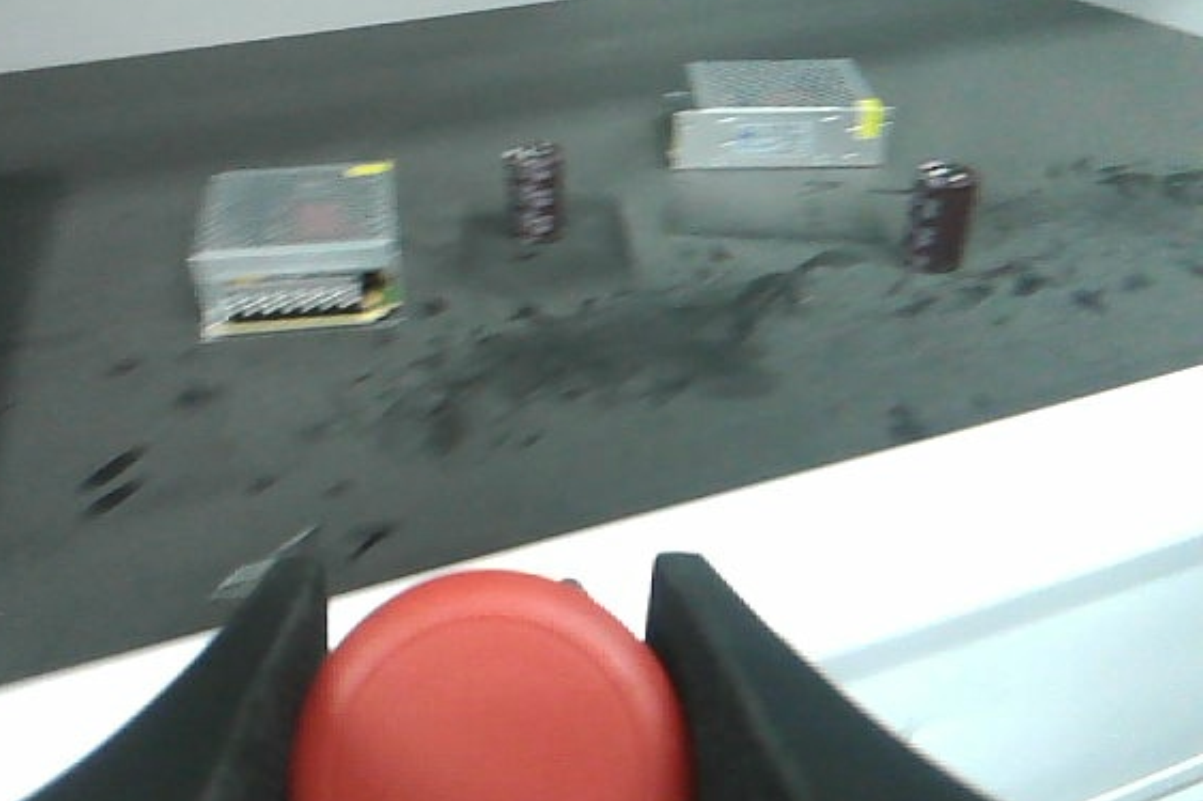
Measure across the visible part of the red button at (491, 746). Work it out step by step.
Actual size ≈ 3.5 cm
Endpoints: (295, 746), (686, 746)
Size in pixels = 686 − 295 = 391 px
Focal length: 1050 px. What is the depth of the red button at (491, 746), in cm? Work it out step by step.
Depth = focal length × actual size ÷ size in pixels = 1050 × 3.5 ÷ 391 = 9.4 cm
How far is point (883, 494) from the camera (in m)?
0.38
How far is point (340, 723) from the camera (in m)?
0.10
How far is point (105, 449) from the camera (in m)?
0.45
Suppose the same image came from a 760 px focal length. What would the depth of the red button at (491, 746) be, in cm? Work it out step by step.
Depth = focal length × actual size ÷ size in pixels = 760 × 3.5 ÷ 391 = 6.8 cm
